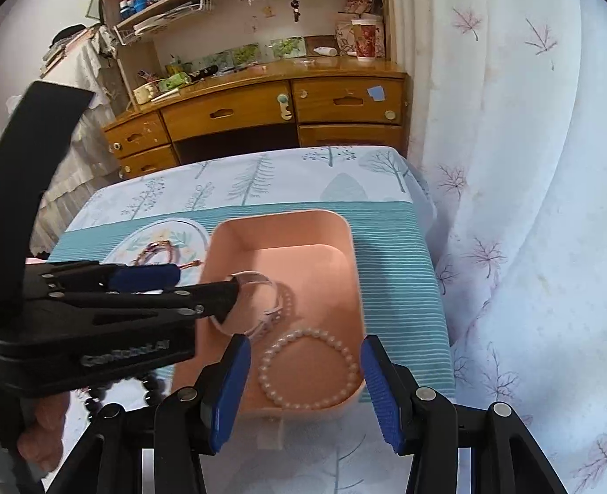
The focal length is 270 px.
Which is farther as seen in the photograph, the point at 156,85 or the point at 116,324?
the point at 156,85

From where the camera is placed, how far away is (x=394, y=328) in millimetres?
209

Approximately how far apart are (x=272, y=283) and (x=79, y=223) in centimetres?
49.5

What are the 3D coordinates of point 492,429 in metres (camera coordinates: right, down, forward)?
(0.055, 0.051, 0.050)

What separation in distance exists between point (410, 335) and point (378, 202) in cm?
17.8

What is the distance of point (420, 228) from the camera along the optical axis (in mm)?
288

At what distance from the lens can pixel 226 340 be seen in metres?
0.216

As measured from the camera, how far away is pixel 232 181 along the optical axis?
403mm

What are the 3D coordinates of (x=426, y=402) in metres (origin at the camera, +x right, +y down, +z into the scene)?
(0.038, 0.047, 0.066)

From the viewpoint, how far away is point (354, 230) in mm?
295

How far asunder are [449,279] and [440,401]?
485mm

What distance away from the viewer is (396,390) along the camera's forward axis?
7.4 centimetres

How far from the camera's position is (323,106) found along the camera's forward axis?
30.42 inches

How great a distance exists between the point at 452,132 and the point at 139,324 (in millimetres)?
579

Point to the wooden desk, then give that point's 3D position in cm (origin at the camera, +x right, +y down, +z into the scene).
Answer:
(276, 101), at (-8.6, -47.2, 78.1)

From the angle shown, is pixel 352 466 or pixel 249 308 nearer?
pixel 352 466

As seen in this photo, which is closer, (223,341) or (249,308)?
(223,341)

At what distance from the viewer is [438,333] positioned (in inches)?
7.81

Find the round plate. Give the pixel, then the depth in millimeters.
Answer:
(188, 231), 334 millimeters
